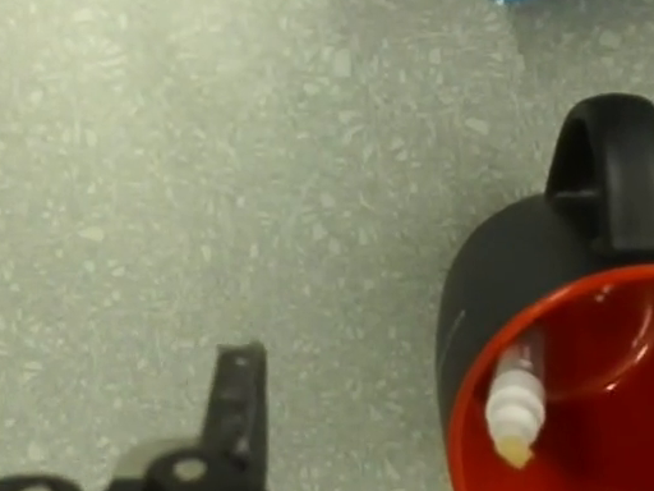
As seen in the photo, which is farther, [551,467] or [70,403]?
[70,403]

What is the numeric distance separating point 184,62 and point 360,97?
0.171 feet

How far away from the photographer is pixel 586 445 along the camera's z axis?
27.7 cm

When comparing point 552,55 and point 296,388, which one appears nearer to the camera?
point 552,55

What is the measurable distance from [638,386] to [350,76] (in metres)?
0.126

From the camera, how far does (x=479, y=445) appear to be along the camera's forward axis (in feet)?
0.770

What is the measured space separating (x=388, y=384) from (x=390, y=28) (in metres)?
0.114

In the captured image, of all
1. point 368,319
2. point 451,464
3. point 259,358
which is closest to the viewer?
point 259,358

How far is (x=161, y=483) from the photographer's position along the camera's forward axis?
0.115 m

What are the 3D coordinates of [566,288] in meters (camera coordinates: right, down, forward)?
(0.051, 0.009, 0.203)

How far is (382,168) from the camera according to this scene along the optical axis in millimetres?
282

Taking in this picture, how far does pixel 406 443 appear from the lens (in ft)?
1.030

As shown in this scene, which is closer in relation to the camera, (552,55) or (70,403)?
(552,55)

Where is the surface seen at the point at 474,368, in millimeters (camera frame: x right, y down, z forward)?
(33, 28, 209)

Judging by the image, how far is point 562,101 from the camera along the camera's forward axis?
275mm

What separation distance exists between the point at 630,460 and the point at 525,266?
78 millimetres

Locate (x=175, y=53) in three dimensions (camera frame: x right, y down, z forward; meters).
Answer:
(-0.044, -0.055, 0.271)

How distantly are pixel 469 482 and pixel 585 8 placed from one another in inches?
5.34

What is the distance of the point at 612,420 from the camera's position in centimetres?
28.2

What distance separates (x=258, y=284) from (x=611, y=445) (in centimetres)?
11.6

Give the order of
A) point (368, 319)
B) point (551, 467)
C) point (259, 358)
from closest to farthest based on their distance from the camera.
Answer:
1. point (259, 358)
2. point (551, 467)
3. point (368, 319)

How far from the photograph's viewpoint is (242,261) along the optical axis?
292 mm

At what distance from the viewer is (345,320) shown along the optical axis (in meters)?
0.299
